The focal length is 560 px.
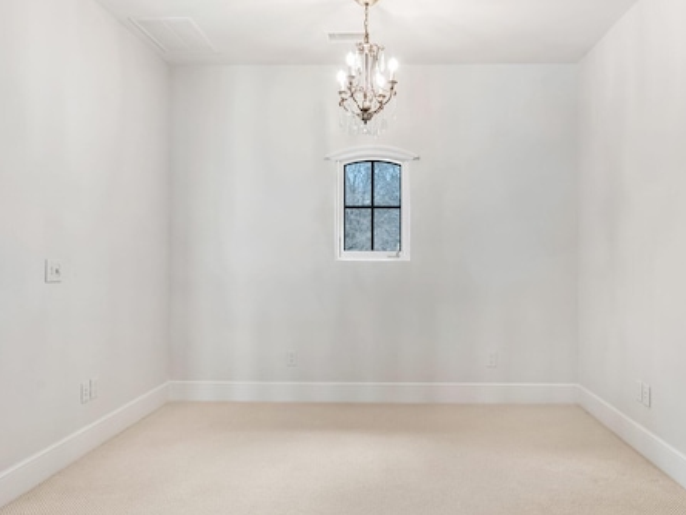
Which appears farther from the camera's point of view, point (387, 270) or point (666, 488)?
point (387, 270)

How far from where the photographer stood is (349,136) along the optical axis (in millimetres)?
4670

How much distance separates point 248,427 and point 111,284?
133cm

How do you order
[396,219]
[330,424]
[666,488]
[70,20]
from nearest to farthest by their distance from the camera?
[666,488], [70,20], [330,424], [396,219]

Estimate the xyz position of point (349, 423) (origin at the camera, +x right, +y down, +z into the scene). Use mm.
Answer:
(52, 1179, 4028)

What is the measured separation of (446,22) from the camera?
3683 mm

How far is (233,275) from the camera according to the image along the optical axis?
4.72 meters

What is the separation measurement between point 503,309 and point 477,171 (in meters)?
1.15

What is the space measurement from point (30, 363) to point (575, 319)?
3762 mm

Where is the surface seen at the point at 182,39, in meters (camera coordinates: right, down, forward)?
(-1.16, -1.59, 4.15)

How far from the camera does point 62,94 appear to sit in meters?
3.25

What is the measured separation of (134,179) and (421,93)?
232cm

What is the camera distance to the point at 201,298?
4.75 metres

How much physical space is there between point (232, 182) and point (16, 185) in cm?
201

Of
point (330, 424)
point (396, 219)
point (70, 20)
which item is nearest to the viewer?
point (70, 20)

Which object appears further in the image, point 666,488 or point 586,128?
point 586,128

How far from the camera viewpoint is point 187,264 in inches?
188

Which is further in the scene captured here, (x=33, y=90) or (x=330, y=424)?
(x=330, y=424)

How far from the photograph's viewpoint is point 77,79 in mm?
3407

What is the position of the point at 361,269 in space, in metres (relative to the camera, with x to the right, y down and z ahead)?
(0.16, 0.09, 4.64)

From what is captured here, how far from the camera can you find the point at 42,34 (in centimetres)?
306

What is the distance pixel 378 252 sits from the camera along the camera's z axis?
4.72 m

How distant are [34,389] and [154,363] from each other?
1.51m
